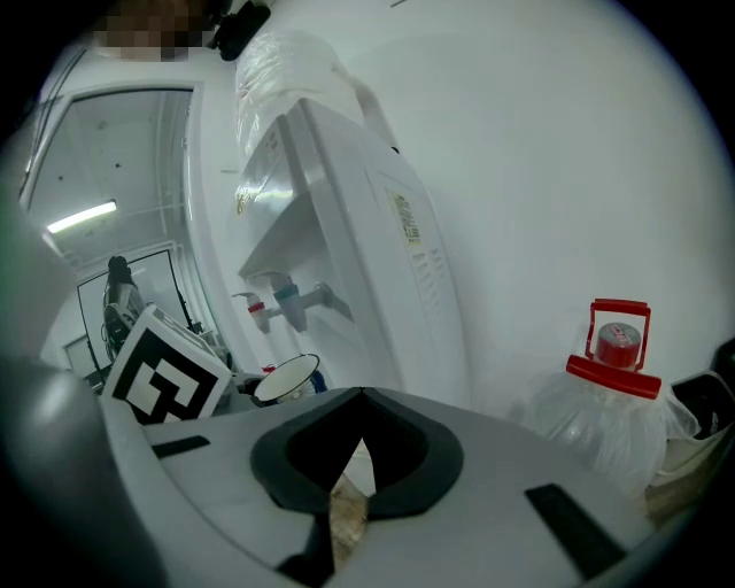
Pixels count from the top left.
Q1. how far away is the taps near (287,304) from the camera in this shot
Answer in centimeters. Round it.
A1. 16

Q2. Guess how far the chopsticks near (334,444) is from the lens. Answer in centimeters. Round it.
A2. not in this picture

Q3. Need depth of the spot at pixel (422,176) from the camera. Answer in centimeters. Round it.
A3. 30

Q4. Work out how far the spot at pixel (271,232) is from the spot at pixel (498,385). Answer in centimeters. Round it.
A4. 52

